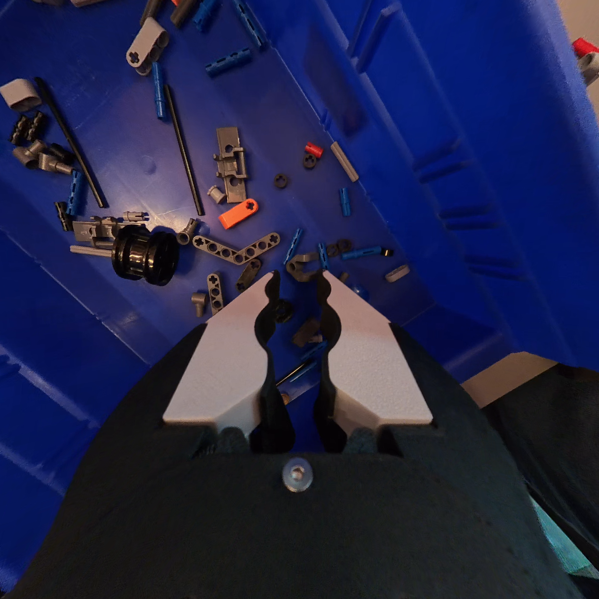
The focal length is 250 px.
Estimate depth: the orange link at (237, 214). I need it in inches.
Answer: Close to 5.6 in.
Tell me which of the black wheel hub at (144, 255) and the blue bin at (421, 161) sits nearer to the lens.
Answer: I'd say the blue bin.
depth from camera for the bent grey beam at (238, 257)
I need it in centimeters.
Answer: Looks like 15.6 cm.
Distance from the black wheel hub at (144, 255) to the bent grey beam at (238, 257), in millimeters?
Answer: 50 mm or so.
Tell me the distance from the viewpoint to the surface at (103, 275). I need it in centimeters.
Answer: The depth is 15.7 cm.
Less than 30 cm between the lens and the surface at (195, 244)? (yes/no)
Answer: Yes.
